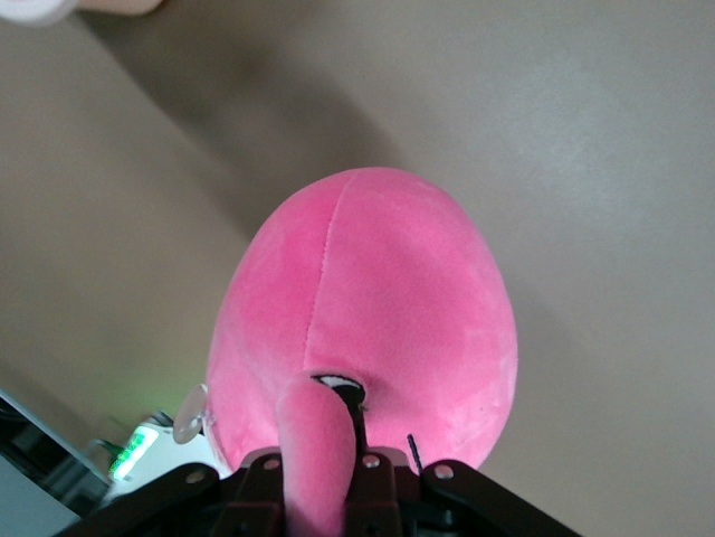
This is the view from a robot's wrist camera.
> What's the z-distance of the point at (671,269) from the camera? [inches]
About 16.6 in.
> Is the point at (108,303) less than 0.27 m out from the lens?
nope
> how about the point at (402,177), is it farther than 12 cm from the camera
yep
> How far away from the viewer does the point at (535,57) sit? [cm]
Its depth is about 37.6 cm.
